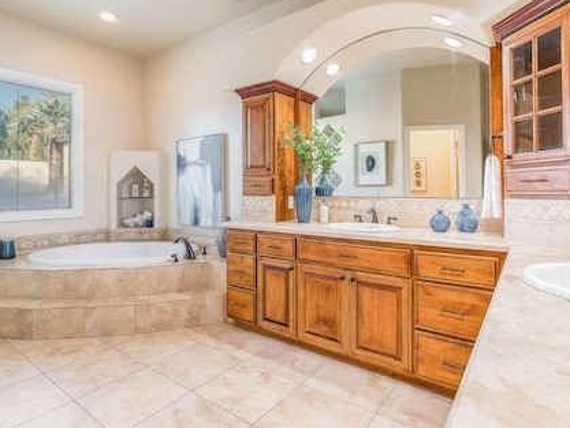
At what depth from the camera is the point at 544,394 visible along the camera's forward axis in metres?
0.55

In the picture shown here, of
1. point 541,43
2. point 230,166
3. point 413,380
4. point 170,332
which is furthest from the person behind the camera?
point 230,166

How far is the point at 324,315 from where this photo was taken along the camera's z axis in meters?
2.49

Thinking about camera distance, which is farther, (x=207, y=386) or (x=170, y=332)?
(x=170, y=332)

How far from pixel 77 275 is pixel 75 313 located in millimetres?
347

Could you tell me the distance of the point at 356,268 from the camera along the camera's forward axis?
2.32m

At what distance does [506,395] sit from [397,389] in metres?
1.85

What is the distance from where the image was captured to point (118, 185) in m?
4.16

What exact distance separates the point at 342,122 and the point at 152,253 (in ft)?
8.58

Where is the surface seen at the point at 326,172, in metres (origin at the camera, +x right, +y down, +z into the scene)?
(0.35, -0.38, 3.01)

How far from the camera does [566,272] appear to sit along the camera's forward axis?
4.50 feet

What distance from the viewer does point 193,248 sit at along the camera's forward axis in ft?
12.5

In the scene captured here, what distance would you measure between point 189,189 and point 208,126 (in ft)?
2.53

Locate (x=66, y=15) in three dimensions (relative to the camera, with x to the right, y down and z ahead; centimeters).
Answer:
(-223, -202, 322)

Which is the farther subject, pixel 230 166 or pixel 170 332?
pixel 230 166

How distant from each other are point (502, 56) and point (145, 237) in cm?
393

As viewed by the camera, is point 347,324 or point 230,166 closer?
point 347,324

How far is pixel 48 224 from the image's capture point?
12.1 feet

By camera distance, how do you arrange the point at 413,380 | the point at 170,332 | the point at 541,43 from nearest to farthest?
the point at 541,43, the point at 413,380, the point at 170,332

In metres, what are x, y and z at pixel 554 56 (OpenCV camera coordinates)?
(1.40, -0.83, 1.77)

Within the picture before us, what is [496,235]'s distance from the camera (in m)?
2.27

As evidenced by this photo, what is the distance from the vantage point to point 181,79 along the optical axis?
3979 mm

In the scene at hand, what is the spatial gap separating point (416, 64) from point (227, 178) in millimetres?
2078
